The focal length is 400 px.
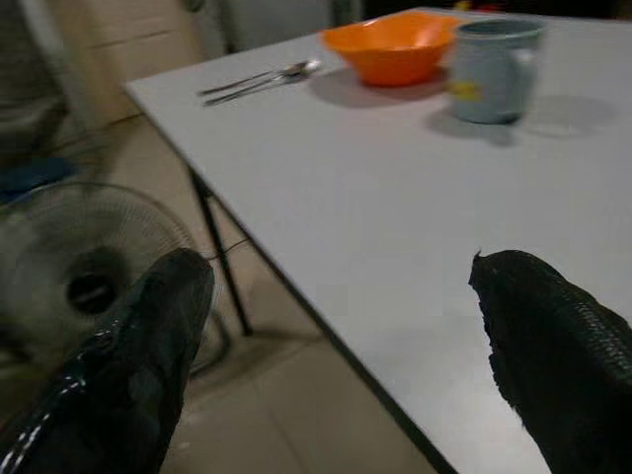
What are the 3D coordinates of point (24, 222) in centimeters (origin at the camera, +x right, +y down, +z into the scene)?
(-57.4, -1.9, 77.8)

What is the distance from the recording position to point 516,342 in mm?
81

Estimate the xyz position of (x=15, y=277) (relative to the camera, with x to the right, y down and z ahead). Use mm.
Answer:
(-601, 91, 791)

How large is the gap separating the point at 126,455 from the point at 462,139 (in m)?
0.384

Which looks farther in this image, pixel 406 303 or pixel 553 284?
pixel 406 303

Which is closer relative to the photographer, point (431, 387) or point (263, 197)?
point (431, 387)

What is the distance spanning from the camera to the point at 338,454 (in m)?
0.807

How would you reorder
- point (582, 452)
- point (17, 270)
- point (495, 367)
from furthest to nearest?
point (17, 270) > point (495, 367) > point (582, 452)

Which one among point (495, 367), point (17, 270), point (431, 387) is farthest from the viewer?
point (17, 270)

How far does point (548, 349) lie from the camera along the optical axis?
0.071 metres

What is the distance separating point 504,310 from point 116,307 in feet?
0.251

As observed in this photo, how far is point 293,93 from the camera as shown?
55.6 cm

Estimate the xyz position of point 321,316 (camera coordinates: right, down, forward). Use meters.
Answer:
(0.003, 0.049, 0.232)

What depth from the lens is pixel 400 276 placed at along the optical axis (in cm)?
24.9

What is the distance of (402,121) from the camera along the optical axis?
43.2cm

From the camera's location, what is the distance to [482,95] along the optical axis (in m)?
0.372

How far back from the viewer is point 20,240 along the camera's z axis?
78.9cm

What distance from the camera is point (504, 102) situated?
14.60 inches

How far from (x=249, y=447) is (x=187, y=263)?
0.879 m

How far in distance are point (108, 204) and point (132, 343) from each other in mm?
869

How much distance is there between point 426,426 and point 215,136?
391 mm

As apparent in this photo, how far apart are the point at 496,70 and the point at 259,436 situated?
0.815m

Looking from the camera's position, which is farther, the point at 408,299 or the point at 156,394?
the point at 408,299
